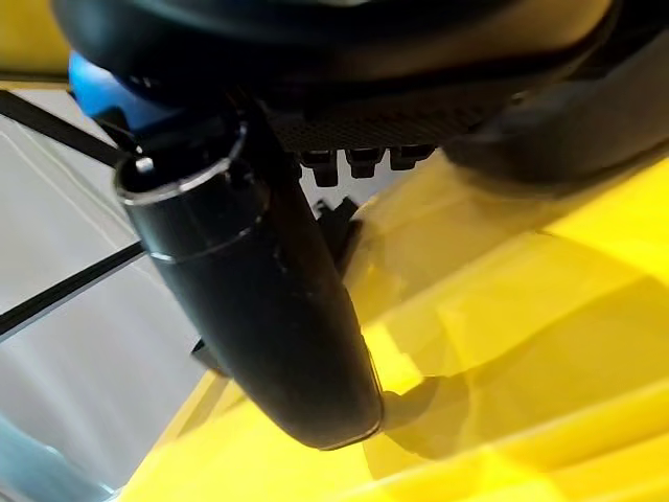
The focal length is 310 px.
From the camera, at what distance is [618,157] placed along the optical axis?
0.12 m

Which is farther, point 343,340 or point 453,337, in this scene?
point 453,337

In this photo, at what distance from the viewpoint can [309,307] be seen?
6.1 centimetres

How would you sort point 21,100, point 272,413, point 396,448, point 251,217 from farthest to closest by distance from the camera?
point 21,100
point 396,448
point 272,413
point 251,217

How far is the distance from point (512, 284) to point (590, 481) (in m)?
0.07

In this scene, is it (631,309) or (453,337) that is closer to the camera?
(631,309)

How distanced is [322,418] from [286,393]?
0.041ft

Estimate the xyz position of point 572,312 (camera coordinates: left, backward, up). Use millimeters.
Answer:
(-74, -98, -16)

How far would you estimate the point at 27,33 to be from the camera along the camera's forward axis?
141mm

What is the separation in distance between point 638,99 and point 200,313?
0.15 m

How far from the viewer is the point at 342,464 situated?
112mm

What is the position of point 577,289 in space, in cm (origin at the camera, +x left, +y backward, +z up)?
(-7.9, -10.2, -1.0)

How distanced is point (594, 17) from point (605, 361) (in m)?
0.08

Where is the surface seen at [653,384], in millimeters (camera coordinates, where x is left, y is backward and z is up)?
(-75, -72, -29)

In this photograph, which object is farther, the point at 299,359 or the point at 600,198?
the point at 600,198

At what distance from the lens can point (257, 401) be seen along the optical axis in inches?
2.83

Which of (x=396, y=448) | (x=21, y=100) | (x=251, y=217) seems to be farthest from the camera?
(x=21, y=100)

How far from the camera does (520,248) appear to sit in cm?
13.3

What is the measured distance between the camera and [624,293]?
91mm

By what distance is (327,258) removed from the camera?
2.54 inches

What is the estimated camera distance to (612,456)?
7.2 cm

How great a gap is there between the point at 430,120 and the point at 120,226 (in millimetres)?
1179

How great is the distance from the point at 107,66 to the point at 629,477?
0.12m
